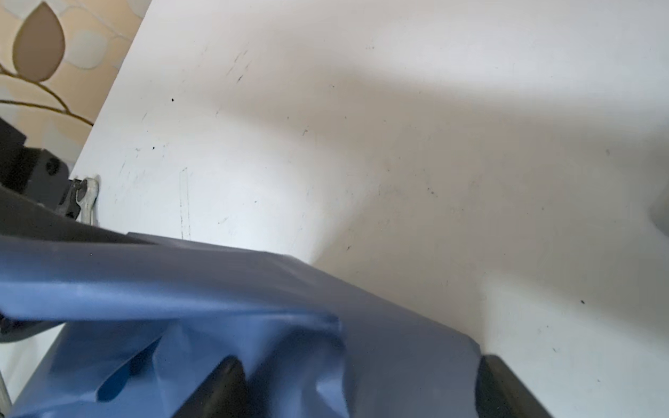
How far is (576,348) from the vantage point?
0.17m

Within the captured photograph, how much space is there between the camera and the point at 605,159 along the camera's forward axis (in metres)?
0.18

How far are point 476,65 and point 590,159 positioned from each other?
9.2cm

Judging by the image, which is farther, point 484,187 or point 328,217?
point 328,217

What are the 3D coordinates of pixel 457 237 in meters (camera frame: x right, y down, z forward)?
(0.075, 0.015, 0.215)

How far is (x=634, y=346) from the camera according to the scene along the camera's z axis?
6.35 inches

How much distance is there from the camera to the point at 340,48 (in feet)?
1.01

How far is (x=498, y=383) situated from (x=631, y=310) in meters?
0.13

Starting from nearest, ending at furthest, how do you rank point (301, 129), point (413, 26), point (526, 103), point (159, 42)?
point (526, 103) → point (413, 26) → point (301, 129) → point (159, 42)

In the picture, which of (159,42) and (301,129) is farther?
(159,42)

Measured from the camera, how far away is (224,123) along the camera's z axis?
0.38 meters

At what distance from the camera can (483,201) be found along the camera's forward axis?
0.21m

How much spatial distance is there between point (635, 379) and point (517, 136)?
12.4cm

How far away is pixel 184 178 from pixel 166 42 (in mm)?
248

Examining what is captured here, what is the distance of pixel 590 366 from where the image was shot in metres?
0.17

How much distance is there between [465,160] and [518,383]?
163 millimetres

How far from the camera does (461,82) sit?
0.24 meters

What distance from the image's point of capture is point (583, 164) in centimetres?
18.5

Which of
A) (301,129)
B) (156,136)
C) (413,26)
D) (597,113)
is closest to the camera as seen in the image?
(597,113)

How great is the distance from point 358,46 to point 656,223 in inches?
9.16

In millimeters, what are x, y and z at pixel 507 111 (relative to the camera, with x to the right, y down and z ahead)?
(109, -57, 214)

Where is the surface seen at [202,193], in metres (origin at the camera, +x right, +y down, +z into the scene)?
(-0.131, -0.017, 0.368)

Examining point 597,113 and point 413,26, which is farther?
point 413,26
